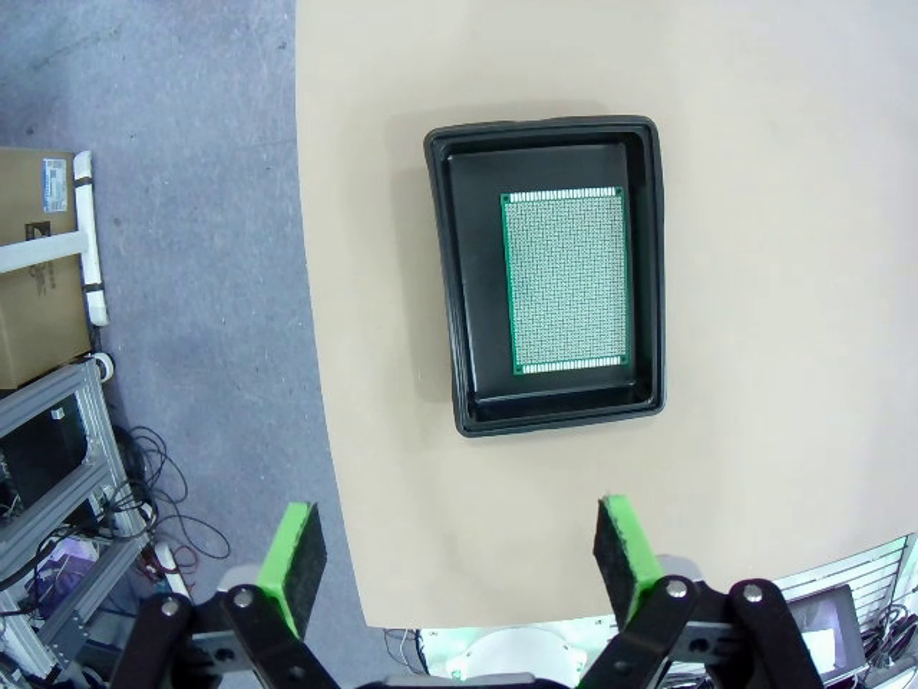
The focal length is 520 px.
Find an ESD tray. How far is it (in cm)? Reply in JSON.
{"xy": [472, 316], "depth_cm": 33.5}
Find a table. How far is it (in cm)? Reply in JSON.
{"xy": [745, 216], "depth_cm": 31.7}
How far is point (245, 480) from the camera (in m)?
1.369
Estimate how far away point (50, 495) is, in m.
0.962
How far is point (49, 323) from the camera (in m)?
1.033
